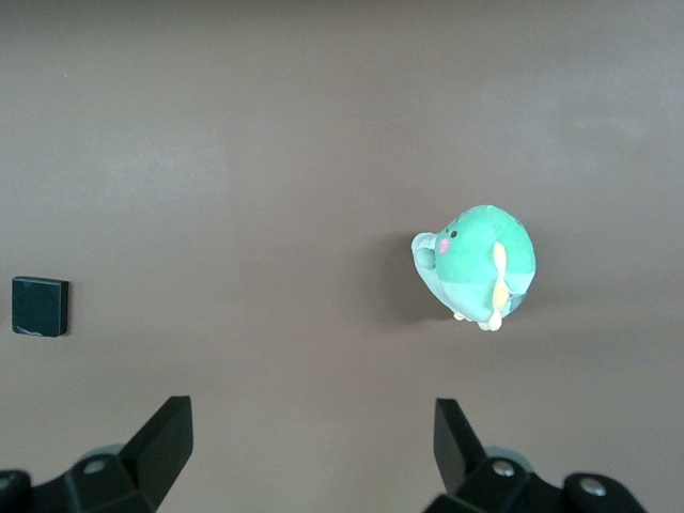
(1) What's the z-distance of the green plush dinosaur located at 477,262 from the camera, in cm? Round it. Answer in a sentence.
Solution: Its depth is about 41 cm.
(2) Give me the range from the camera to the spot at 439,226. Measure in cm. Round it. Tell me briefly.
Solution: 59 cm or so.
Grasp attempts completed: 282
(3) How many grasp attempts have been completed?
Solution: 282 grasp attempts.
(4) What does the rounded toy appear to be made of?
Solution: It appears to be made of soft plush fabric.
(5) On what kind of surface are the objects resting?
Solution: They are resting on a plain, flat, greyish-brown surface.
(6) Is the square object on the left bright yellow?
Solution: No, it is dark, nearly black.
